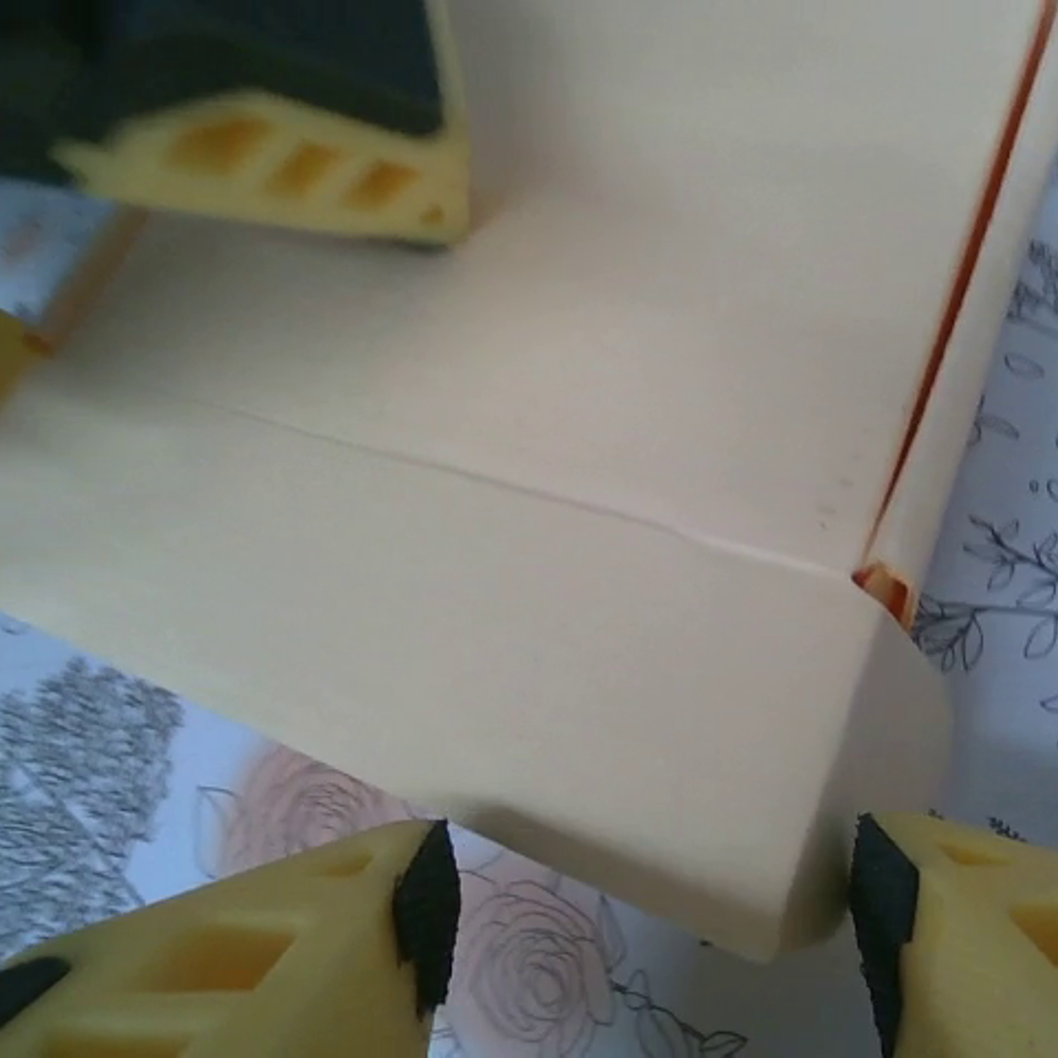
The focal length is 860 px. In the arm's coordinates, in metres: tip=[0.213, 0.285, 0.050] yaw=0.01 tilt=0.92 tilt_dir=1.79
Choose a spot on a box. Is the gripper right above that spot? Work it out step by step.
Box: pixel (538, 523)
Going straight down, the gripper lands at: (656, 856)
Offset right in the picture ≈ -0.012 m
Offset up in the picture ≈ 0.038 m
Picture right, in the arm's axes = (cos(yaw), sin(yaw)) = (cos(0.01), sin(0.01)) = (1.000, 0.010)
Picture up, in the arm's axes = (-sin(yaw), cos(yaw)) = (-0.010, 1.000)
Move = offset right × picture right + offset up × picture up = -0.012 × (1.000, 0.010) + 0.038 × (-0.010, 1.000) = (-0.012, 0.038) m
New position = tip + move = (0.213, 0.285) + (-0.012, 0.038) = (0.201, 0.323) m
Length of the move = √((-0.012)² + 0.038²) = 0.040 m
Lined up (within 0.02 m)? 0.040 ≥ 0.02, so no
